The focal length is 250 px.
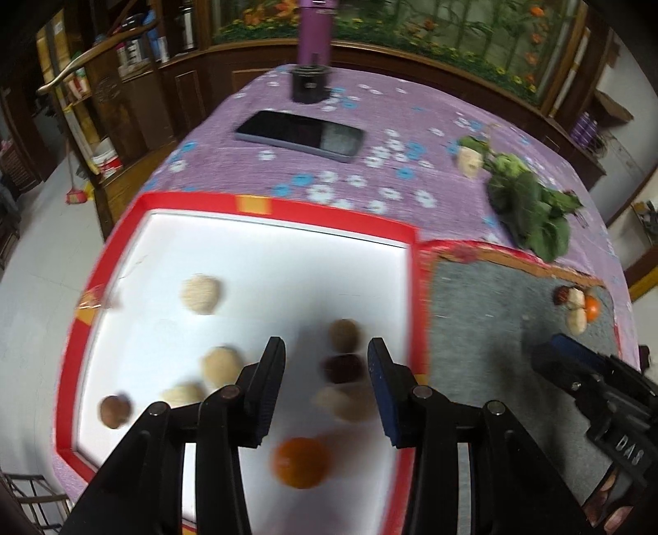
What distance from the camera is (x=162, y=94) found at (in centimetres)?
55.6

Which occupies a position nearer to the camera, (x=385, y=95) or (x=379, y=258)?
(x=379, y=258)

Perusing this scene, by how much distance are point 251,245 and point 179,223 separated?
8.1 cm

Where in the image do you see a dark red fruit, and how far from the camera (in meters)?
[342,366], 0.149 meters

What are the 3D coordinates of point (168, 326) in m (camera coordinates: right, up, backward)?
(-0.118, -0.036, -0.161)

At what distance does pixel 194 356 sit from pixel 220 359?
0.031 m

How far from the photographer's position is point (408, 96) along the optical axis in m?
0.402

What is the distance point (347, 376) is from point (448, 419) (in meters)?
0.093

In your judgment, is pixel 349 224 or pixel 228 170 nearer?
pixel 349 224

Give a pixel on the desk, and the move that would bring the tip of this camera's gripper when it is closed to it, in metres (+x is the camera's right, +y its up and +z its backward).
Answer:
(411,124), offset (0.137, 0.280, -0.204)

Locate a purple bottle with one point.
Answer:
(315, 32)

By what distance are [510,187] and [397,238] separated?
167 mm

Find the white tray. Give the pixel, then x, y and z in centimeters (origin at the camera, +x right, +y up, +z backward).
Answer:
(262, 255), at (-5.0, 1.8, -19.6)

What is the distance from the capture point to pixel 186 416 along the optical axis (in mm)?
66

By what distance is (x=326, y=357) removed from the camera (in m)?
0.163

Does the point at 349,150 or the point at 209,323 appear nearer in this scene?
the point at 209,323

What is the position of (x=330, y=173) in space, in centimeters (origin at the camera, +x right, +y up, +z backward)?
(0.5, 11.1, -25.3)

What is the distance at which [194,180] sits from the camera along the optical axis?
9.38 inches

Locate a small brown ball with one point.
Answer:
(115, 410)

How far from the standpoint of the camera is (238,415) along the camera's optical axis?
71mm

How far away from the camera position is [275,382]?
0.311 feet

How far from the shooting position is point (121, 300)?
0.165 metres

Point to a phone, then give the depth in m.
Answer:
[300, 134], 0.274 m
